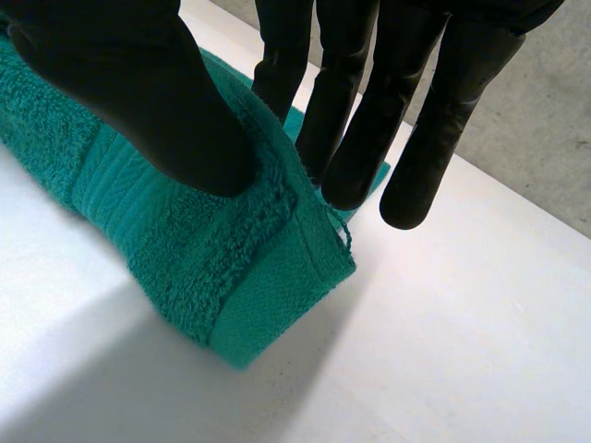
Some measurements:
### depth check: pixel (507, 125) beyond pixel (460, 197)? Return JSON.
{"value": true}

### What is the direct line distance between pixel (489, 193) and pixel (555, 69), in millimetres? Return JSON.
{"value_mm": 197}

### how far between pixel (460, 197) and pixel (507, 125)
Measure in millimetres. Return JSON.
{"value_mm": 199}

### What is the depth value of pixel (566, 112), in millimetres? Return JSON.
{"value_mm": 523}

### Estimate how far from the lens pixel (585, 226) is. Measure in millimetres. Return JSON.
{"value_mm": 561}

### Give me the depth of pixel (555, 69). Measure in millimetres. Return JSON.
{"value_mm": 512}

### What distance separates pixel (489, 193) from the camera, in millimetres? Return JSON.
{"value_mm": 521}

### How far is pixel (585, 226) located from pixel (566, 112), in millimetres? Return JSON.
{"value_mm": 181}

